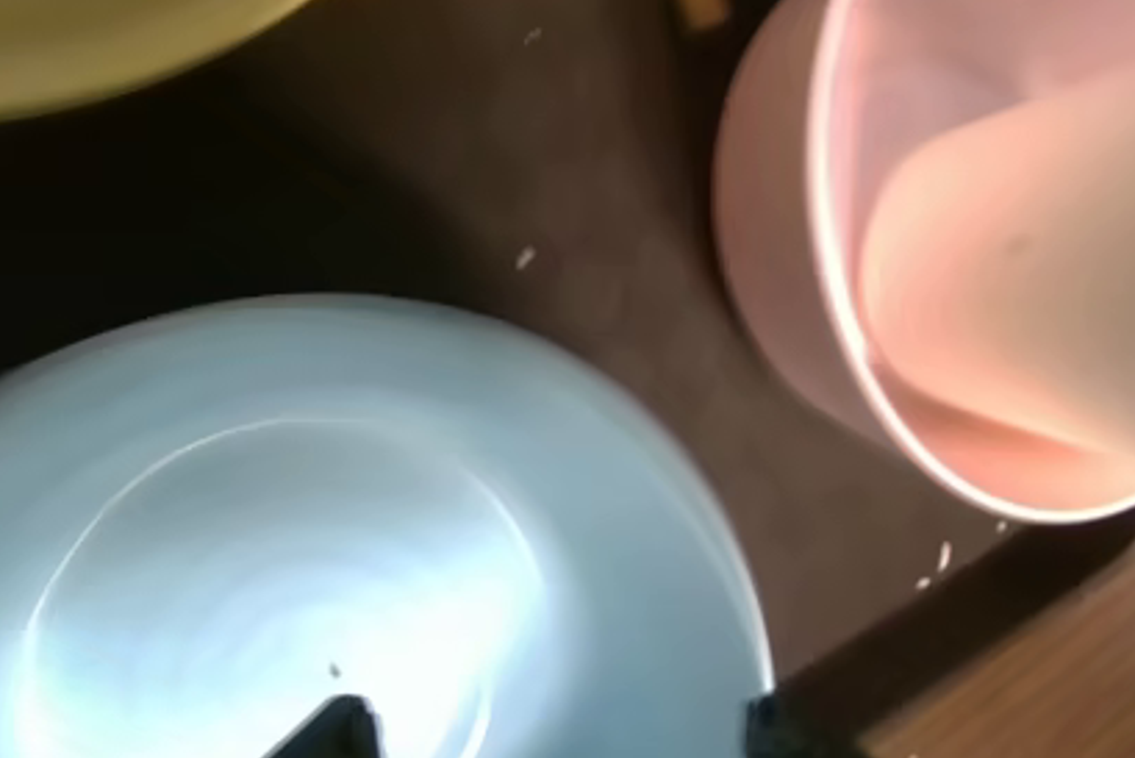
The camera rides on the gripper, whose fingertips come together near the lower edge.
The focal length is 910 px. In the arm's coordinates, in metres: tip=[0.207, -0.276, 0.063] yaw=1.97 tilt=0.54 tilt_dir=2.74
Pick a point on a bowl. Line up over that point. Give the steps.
Bowl: at (298, 501)
Going straight down, the gripper lands at: (402, 591)
Error right in the image ≈ -0.017 m
Error up in the image ≈ 0.016 m
Image right, in the arm's axes = (cos(yaw), sin(yaw)) = (cos(1.97), sin(1.97)) = (-0.389, 0.921)
Image up, in the arm's axes = (-sin(yaw), cos(yaw)) = (-0.921, -0.389)
Move = error right * image right + error up * image up = -0.017 * (-0.389, 0.921) + 0.016 * (-0.921, -0.389) = (-0.008, -0.022) m
Goal = tip + move = (0.207, -0.276) + (-0.008, -0.022) = (0.199, -0.298) m
Distance to move = sqrt((-0.008)^2 + (-0.022)^2) = 0.023 m
Already lined up (within 0.02 m)? 0.023 >= 0.02, so no
